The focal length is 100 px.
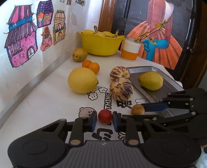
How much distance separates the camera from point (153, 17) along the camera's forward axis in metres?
0.574

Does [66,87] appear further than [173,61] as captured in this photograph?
No

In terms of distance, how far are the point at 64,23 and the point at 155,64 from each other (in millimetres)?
480

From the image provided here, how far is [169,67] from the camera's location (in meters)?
0.802

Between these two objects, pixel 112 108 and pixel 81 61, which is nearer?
pixel 112 108

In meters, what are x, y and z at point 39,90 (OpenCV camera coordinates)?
(-0.138, 0.012, 0.180)

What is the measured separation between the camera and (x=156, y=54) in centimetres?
74.7

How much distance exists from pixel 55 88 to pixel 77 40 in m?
0.301

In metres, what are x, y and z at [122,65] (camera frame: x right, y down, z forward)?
(0.074, -0.072, 0.379)

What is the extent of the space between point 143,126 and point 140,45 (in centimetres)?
40.8

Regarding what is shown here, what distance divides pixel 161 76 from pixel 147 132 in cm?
22.2

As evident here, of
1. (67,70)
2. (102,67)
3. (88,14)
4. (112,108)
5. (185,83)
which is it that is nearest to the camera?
(112,108)

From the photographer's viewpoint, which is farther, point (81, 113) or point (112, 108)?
point (112, 108)

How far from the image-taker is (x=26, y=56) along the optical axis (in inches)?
5.32

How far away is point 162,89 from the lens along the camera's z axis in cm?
28.0

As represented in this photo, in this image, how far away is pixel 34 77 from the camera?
0.575ft

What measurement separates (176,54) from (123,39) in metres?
0.671

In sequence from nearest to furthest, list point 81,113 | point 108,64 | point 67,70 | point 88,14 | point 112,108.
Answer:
point 81,113, point 112,108, point 67,70, point 108,64, point 88,14

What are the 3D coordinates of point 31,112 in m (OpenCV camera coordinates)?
(-0.123, 0.048, 0.131)

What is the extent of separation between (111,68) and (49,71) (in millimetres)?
204

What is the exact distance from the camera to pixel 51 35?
196 mm

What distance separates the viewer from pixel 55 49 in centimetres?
24.0

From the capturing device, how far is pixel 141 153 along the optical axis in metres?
0.045
